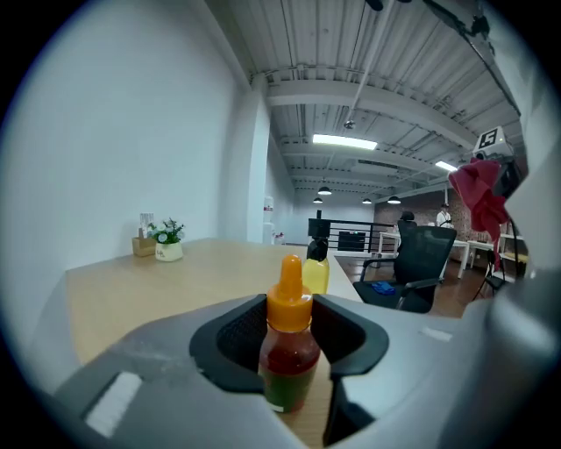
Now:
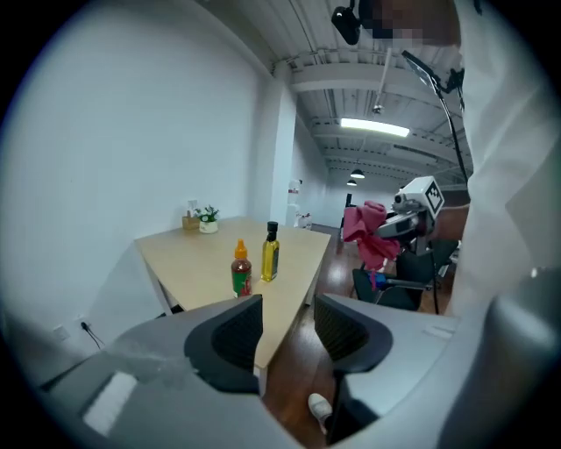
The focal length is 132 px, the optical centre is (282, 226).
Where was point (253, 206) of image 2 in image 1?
[225, 226]
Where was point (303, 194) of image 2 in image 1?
[275, 213]
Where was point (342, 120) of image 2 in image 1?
[313, 137]
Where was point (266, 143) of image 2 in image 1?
[240, 153]
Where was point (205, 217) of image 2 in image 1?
[163, 235]
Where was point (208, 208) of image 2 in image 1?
[167, 222]
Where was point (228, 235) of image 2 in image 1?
[196, 263]
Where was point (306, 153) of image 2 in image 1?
[275, 171]
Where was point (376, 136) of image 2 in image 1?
[342, 153]
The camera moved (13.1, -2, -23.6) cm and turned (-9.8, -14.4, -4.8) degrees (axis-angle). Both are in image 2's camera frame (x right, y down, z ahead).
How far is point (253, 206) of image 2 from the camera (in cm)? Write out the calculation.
Match in image 1: (225, 226)
Lens distortion: small
With the camera's turn undone = (225, 226) rotated by (9.8, 14.4, 4.8) degrees = (262, 201)
Shift in x = 262 − 253 = 9 px, too small to triangulate
Depth ≈ 167.7 cm
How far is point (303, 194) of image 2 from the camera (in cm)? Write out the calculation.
Match in image 1: (275, 213)
Lens distortion: small
With the camera's turn undone = (275, 213) rotated by (9.8, 14.4, 4.8) degrees = (311, 190)
Shift in x = 311 − 303 = 8 px, too small to triangulate
Depth ≈ 342.9 cm
